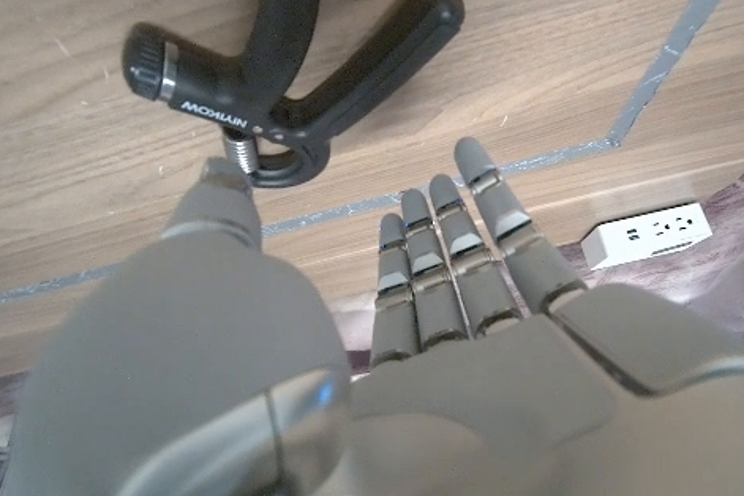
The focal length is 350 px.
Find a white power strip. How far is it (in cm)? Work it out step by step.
Pixel: (657, 232)
Edges: (641, 216), (650, 256)
Size in the image = √((650 - 641)² + (256 - 216)²) = 41 px
Real size ≈ 5.4 cm
Distance from the camera = focal length × real size / size in the image = 350 × 5.4 / 41 = 46.1 cm
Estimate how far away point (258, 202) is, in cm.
27.1
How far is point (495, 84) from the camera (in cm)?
20.7
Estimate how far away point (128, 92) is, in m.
0.17
